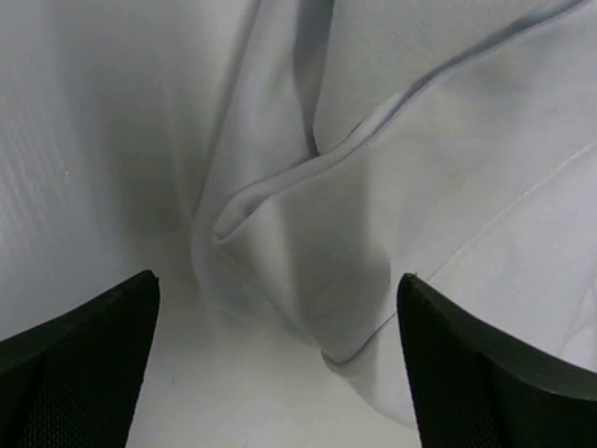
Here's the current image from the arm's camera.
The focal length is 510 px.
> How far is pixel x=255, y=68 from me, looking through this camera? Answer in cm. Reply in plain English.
Somewhere near 14.7 centimetres.
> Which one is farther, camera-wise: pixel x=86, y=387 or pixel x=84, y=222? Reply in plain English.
That's pixel x=84, y=222.
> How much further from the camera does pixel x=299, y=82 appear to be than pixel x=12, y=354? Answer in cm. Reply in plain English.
Pixel x=299, y=82 sits 6.8 centimetres further back.
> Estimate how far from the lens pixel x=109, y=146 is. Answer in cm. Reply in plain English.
The depth is 14.4 centimetres.
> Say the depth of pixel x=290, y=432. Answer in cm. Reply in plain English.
Pixel x=290, y=432 sits about 23.9 centimetres away.
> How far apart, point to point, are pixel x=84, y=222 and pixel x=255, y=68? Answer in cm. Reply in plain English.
About 6.8 centimetres.
